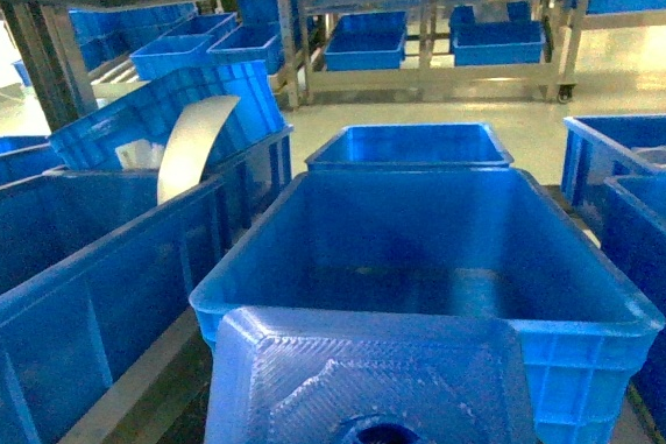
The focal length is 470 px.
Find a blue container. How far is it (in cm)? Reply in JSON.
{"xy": [372, 425], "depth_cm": 6.1}
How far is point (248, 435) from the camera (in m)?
0.061
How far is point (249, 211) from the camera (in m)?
0.933
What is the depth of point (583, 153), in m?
0.889
